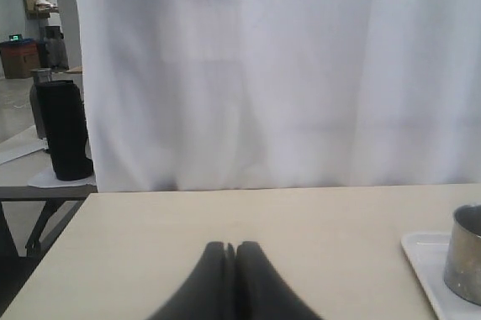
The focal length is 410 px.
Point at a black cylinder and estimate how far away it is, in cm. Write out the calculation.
Pixel: (59, 97)
Opposite edges: (55, 81), (77, 179)
Size in pixels = √((77 - 55)² + (179 - 81)²) = 100 px
Physical size ≈ 17.8 cm
Depth = focal length · physical size / size in pixels = 410 · 17.8 / 100 = 73.0 cm
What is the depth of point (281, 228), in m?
0.570
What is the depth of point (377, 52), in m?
0.596
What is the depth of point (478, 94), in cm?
62.9
